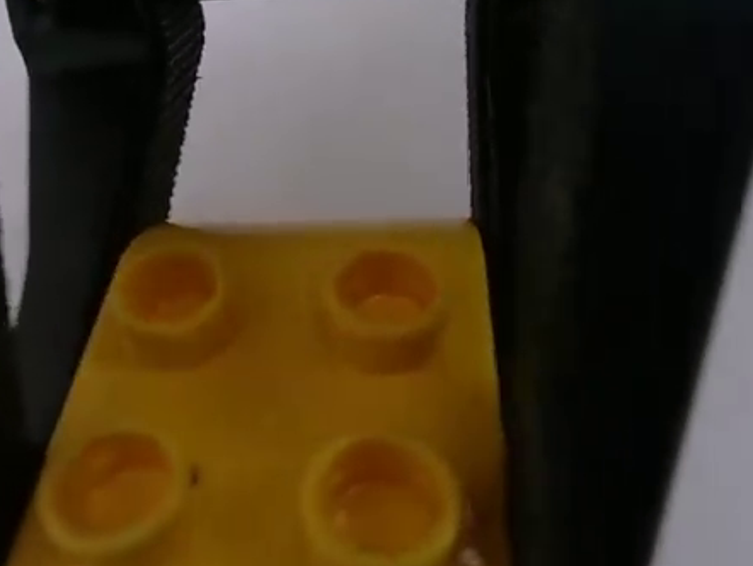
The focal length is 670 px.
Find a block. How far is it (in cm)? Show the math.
Location: (261, 544)
Edge pixels: (41, 477), (501, 477)
Size in pixels = 501 - 41 = 460 px
Actual size ~ 3.1 cm
Depth = focal length * actual size / size in pixels = 670 * 3.1 / 460 = 4.5 cm
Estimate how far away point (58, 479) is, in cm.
4.4
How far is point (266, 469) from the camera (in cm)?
4.5
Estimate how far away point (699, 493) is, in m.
0.112
